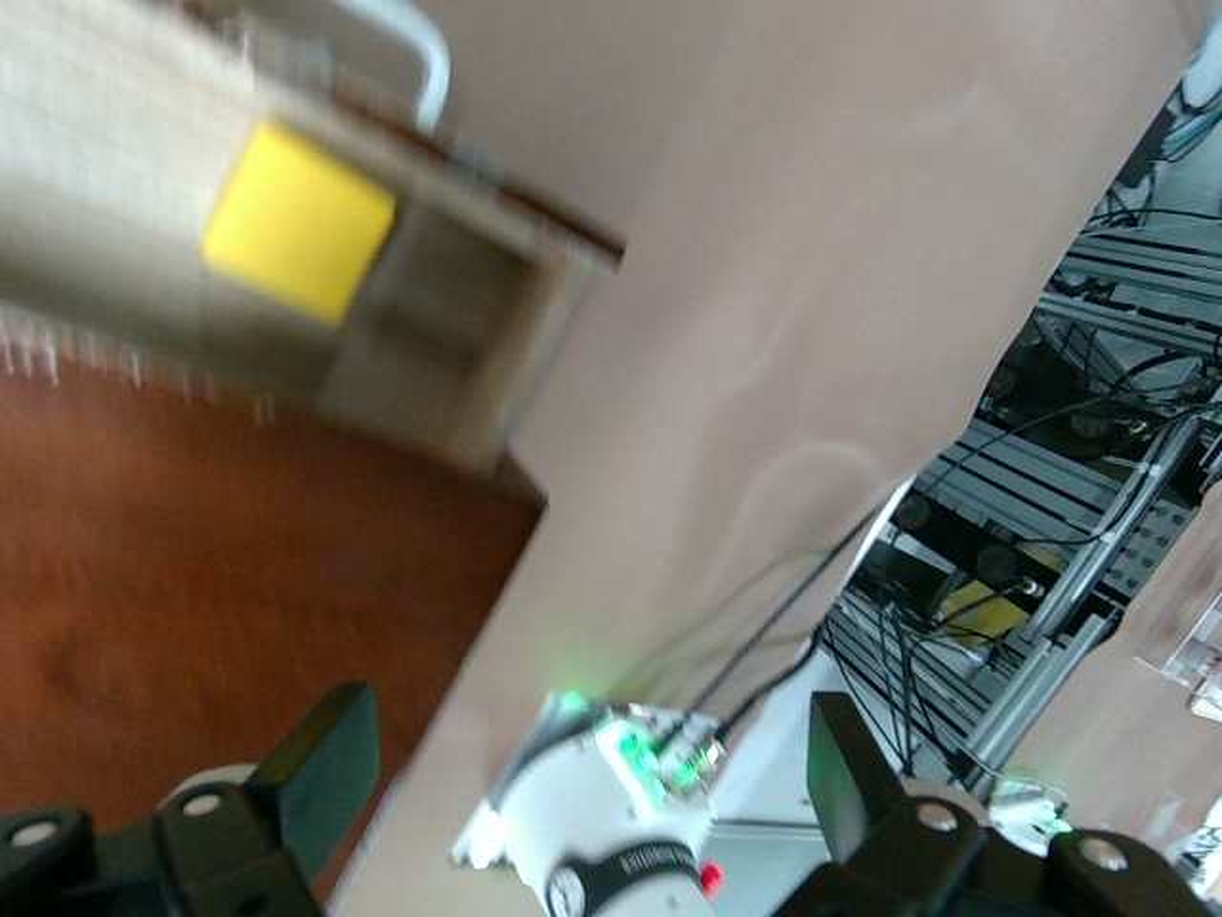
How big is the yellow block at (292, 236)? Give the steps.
True span ≈ 5.4 cm
Opposite edges: (264, 293), (334, 154)
Span in pixels = √((334 - 264)² + (293 - 154)²) = 156 px
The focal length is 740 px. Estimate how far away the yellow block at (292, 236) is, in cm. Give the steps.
Depth = focal length · true span / span in pixels = 740 · 5.4 / 156 = 25.6 cm
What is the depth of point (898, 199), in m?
0.58
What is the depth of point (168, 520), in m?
0.24
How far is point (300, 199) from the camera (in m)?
0.25
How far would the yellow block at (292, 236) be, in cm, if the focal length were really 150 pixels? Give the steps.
Depth = focal length · true span / span in pixels = 150 · 5.4 / 156 = 5.2 cm
